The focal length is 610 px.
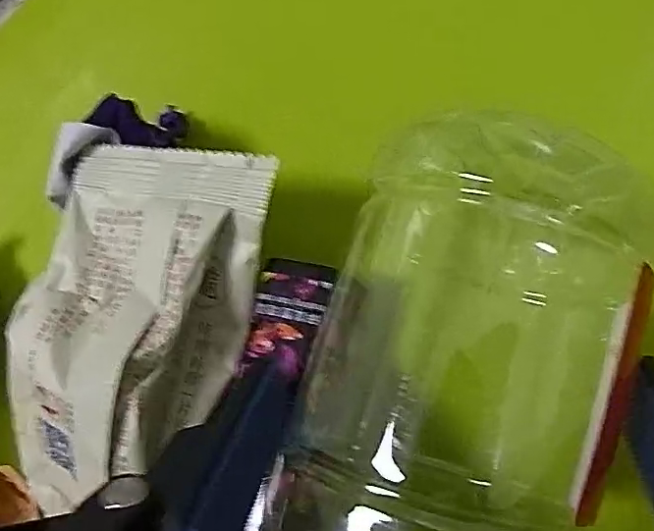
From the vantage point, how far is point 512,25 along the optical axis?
16.2cm

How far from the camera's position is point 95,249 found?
144mm

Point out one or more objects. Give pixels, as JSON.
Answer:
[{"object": "clear bottle", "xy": [478, 391]}]

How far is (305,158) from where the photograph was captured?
0.172m

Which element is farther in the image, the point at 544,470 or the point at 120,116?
the point at 120,116

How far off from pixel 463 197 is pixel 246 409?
1.98 inches

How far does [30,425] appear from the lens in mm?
143

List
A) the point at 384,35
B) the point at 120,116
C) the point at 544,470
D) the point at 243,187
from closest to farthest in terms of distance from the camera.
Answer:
the point at 544,470, the point at 243,187, the point at 120,116, the point at 384,35

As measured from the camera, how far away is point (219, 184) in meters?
0.133

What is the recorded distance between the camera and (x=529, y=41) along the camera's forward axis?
0.158 metres

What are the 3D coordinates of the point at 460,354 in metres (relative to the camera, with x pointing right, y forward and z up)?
(0.020, 0.090, -0.014)

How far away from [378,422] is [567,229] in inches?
1.69

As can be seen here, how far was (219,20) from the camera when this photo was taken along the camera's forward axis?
206 mm

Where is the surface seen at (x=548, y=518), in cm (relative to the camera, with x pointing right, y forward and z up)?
(3.4, 8.6, -4.2)

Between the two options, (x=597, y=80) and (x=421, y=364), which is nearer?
(x=421, y=364)

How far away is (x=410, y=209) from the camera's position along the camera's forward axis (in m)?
0.098

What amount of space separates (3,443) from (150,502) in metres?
0.142

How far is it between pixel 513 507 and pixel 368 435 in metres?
0.026
